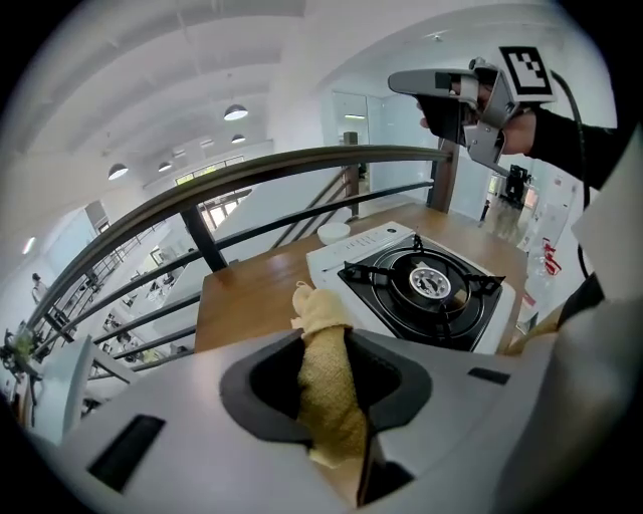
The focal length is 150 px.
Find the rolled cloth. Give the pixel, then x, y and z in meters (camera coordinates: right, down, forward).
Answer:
[327, 388], at (0.003, 0.073, 0.068)

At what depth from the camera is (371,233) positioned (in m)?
0.343

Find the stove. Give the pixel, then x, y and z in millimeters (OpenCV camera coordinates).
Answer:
(427, 287), at (163, 50, 203)

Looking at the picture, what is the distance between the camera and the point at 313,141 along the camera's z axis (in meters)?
2.848

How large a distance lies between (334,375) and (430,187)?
1.260m

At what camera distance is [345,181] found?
2.150 m

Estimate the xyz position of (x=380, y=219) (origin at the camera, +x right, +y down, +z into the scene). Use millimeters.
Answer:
(238, -147, 582)

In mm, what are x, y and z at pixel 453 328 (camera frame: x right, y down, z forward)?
(166, 92, 143)

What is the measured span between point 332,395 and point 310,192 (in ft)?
7.207

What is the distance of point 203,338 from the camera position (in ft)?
0.822

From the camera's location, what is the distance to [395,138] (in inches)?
108.01

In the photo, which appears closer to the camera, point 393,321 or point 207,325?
point 393,321

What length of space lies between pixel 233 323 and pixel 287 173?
1.555 feet

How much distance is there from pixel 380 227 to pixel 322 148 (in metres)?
0.368

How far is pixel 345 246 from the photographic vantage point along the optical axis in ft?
1.022

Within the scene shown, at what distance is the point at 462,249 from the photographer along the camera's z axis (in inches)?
14.44

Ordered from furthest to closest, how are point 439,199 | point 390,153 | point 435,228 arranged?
1. point 439,199
2. point 390,153
3. point 435,228

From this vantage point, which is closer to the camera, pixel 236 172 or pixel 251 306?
pixel 251 306

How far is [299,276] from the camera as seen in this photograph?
0.376m
